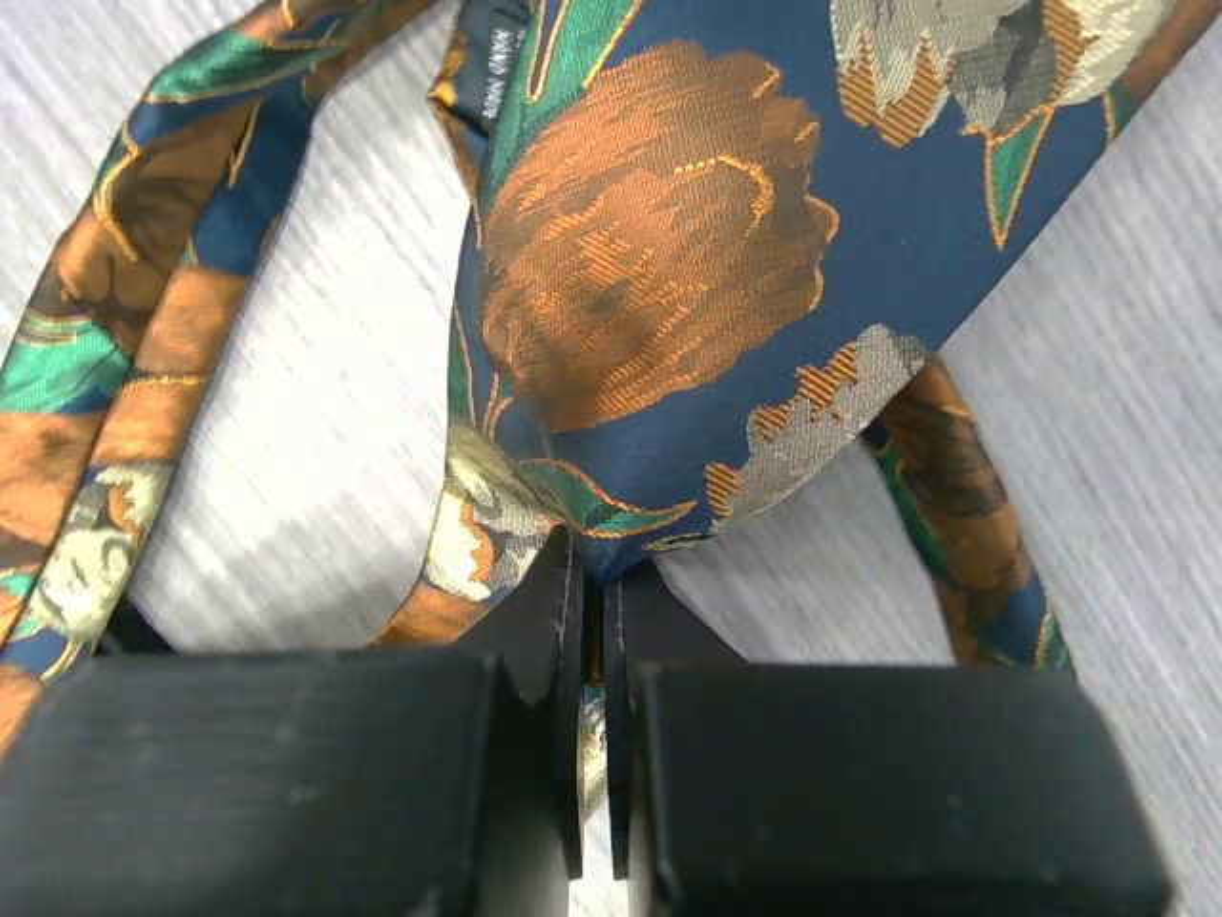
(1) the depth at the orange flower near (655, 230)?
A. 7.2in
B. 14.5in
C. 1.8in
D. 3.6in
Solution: D
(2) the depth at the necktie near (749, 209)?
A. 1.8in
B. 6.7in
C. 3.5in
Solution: C
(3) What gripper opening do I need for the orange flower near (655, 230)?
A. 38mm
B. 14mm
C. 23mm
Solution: A
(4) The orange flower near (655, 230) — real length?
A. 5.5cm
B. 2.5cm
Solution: A
